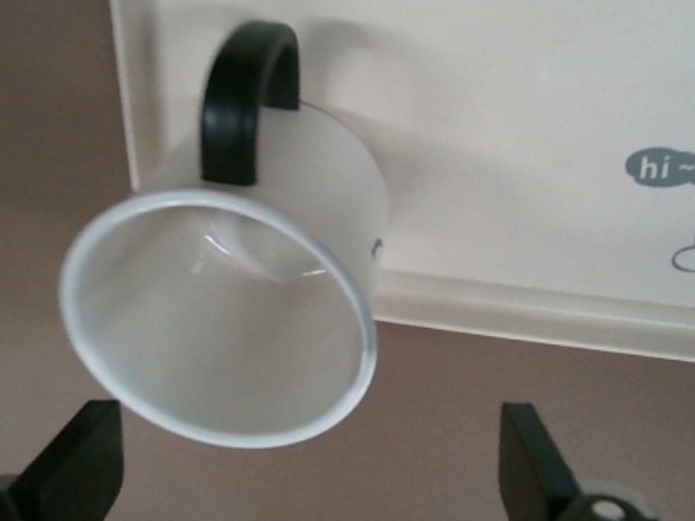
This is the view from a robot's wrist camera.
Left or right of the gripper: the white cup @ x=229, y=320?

left

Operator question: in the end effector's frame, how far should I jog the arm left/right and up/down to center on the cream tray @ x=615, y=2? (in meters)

right 0.096 meters; up 0.119 meters

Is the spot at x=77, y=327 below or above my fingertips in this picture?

above

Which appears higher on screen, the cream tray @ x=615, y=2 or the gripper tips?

the cream tray @ x=615, y=2

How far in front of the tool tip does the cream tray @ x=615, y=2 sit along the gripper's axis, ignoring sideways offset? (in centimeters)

5.7 centimeters

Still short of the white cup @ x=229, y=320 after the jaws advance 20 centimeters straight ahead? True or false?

false

